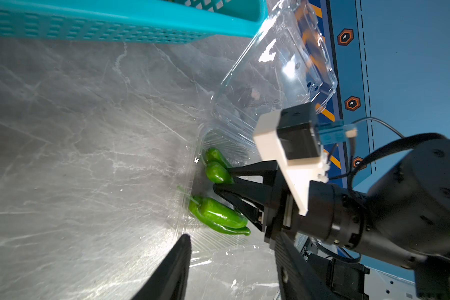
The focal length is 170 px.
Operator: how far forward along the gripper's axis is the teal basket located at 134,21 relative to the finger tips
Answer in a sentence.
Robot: Counting only the direction the gripper points, the teal basket located at 134,21 is ahead of the jaw tips by 0.040 m.
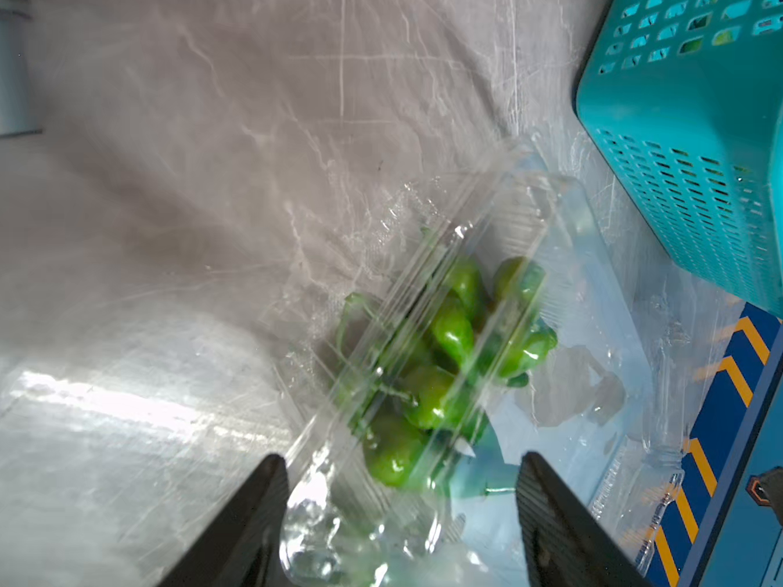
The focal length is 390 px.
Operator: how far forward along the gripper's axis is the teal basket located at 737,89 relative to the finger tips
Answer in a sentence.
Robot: Counting only the direction the gripper points, the teal basket located at 737,89 is ahead of the jaw tips by 0.094 m.
